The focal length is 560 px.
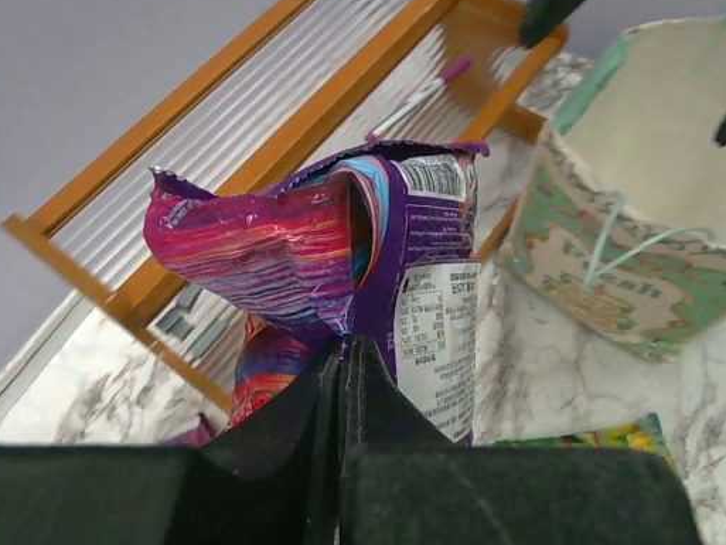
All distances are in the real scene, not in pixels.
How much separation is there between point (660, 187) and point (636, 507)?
1.981ft

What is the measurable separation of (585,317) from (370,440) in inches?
19.81

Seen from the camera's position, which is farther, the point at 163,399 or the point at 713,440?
the point at 163,399

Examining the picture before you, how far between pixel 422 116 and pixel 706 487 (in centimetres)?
43.2

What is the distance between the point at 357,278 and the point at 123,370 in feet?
1.76

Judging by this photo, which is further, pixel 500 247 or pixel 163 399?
pixel 500 247

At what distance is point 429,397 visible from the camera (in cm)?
17.0

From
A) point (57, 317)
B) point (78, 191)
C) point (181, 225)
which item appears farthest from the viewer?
point (57, 317)

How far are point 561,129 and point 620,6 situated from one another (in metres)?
0.46

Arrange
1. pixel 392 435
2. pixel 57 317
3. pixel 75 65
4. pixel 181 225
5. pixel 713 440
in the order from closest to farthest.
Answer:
pixel 392 435
pixel 181 225
pixel 713 440
pixel 75 65
pixel 57 317

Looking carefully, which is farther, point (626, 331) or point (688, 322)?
point (626, 331)

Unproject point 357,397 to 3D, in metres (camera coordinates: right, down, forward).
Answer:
(-0.001, 0.022, 0.098)

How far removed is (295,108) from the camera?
1.209ft

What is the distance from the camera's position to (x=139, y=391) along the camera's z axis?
58.8 cm

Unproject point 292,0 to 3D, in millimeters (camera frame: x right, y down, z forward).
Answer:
(-52, -200, 410)

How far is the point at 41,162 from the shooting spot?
563 millimetres

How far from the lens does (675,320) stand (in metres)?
0.46

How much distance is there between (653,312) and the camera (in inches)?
17.88

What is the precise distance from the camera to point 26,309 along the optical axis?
617mm

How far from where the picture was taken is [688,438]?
0.51m

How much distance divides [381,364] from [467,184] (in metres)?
0.09

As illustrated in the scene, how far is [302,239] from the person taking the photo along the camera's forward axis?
5.04 inches

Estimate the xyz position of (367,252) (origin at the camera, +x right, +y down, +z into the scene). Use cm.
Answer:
(0.1, -0.5, 14.5)
